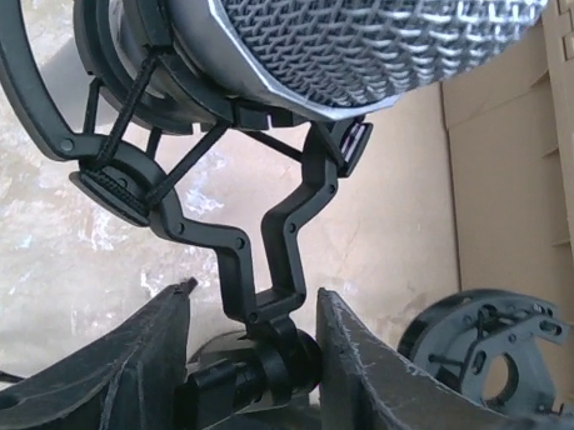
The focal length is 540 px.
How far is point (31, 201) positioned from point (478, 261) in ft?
1.288

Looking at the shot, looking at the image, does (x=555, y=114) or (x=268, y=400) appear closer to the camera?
(x=268, y=400)

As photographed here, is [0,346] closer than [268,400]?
No

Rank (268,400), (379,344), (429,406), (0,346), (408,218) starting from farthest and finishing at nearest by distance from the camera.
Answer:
(408,218) > (0,346) > (268,400) > (379,344) > (429,406)

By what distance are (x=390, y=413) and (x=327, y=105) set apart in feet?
0.257

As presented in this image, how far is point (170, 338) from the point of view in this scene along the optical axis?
11.4 centimetres

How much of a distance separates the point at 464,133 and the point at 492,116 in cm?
3.9

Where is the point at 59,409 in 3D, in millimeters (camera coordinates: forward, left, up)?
(69, 29, -25)

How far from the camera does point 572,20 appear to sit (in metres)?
0.413

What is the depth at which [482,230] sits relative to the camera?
51.2cm

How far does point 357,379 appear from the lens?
8.5cm

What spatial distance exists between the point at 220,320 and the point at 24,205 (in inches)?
6.63

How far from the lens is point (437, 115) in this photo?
1.890 feet

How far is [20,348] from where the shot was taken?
14.11 inches

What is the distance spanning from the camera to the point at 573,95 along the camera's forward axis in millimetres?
406

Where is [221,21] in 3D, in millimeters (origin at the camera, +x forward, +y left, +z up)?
(109, 13, 39)

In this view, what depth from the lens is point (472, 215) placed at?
52.9cm

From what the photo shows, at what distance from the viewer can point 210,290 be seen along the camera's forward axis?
1.403ft

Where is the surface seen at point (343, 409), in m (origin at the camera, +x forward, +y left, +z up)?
(0.083, -0.009, -0.030)

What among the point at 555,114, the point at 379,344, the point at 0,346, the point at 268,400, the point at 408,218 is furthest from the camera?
the point at 408,218

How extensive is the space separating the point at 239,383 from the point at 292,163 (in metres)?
0.359

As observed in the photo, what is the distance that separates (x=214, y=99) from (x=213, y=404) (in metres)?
0.075

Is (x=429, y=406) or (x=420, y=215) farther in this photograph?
(x=420, y=215)
